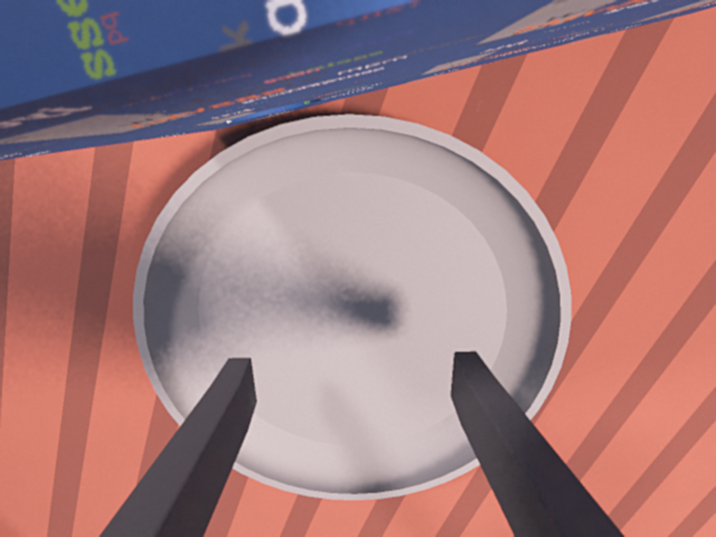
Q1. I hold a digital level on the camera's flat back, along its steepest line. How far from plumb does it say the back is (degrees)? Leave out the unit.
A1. 69

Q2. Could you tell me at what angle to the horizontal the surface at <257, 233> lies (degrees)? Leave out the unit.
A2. 0

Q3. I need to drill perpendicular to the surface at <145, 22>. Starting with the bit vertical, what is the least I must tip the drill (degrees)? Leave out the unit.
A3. 0

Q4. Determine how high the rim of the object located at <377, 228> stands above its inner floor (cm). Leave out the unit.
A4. 1.7

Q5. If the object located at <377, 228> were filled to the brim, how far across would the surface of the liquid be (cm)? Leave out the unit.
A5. 20.6

